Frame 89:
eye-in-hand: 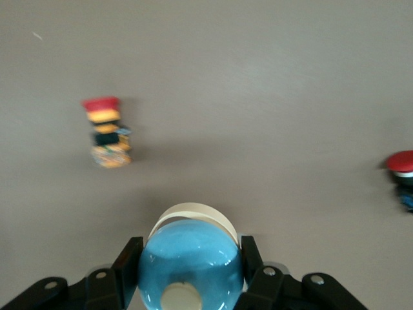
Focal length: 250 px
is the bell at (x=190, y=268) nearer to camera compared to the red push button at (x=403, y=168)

yep

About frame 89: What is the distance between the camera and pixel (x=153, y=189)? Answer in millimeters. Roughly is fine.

314 millimetres

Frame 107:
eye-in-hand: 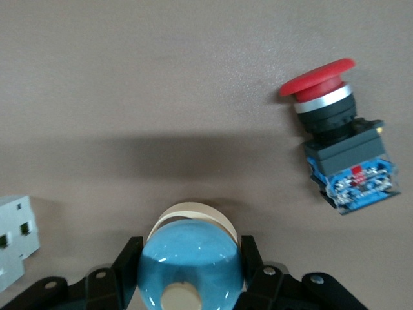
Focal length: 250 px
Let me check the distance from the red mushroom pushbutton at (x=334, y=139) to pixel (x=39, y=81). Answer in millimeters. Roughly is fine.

186 millimetres

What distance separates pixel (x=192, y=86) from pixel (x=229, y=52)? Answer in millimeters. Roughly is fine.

30 millimetres

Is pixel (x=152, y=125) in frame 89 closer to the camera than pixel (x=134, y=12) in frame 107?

nope

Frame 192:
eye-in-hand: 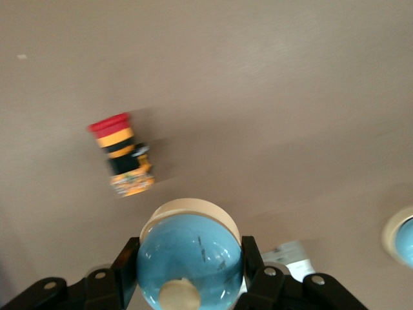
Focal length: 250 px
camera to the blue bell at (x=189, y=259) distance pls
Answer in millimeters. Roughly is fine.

119 millimetres

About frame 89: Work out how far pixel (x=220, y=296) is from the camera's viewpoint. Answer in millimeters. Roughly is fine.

119 millimetres

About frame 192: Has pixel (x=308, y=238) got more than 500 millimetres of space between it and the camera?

nope

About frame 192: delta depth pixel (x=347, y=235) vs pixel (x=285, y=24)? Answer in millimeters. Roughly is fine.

49 millimetres

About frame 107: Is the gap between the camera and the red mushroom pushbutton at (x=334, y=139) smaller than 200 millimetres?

yep

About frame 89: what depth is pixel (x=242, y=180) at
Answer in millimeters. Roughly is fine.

311 millimetres

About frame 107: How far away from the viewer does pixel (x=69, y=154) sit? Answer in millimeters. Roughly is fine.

172 millimetres

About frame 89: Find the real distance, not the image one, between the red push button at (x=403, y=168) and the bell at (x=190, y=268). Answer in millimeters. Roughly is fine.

282 millimetres

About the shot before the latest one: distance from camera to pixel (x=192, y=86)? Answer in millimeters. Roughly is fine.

156 millimetres

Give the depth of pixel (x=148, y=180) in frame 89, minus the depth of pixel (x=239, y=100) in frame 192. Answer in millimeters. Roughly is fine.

66 millimetres

